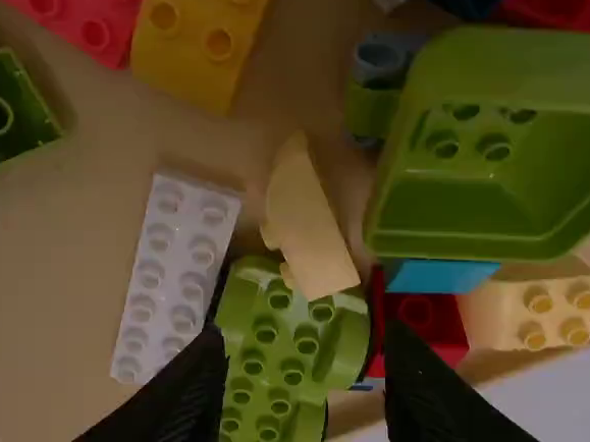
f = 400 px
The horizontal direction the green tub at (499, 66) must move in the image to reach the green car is left.
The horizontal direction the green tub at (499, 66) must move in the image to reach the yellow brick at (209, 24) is left.
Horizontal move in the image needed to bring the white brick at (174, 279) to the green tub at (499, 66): right.
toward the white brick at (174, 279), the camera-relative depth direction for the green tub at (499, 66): farther
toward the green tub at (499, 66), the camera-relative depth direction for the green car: closer
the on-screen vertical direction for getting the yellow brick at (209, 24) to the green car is down
